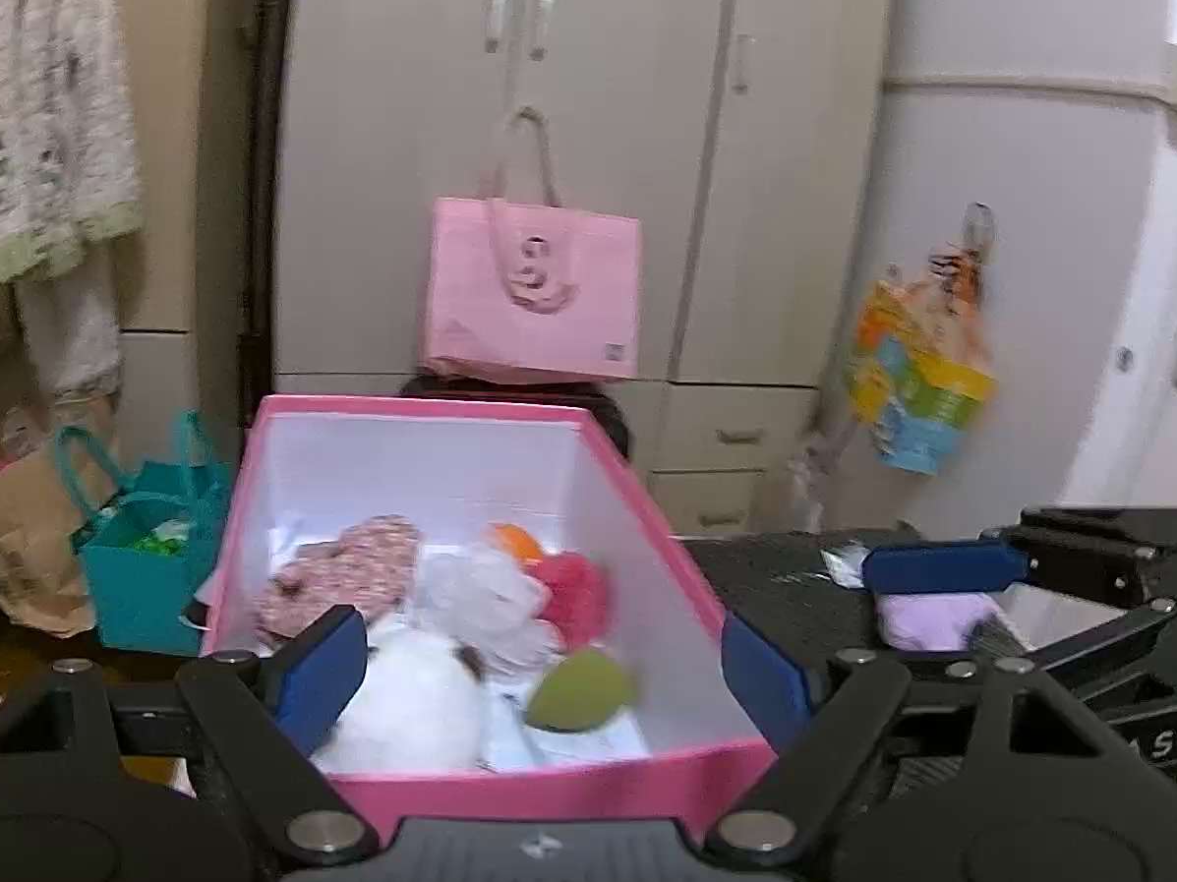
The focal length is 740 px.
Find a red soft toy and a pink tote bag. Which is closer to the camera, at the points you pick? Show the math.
Red soft toy: at (578, 587), depth ≈ 40.6 cm
Pink tote bag: at (535, 290), depth ≈ 107.1 cm
Compare the depths: 40.6 < 107.1
Closer: red soft toy
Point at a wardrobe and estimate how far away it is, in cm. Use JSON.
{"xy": [687, 1], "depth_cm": 102.5}
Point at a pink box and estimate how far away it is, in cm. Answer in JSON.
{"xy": [327, 463], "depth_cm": 45.2}
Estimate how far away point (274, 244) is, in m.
1.068
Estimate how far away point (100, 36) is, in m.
0.812
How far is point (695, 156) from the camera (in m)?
1.150
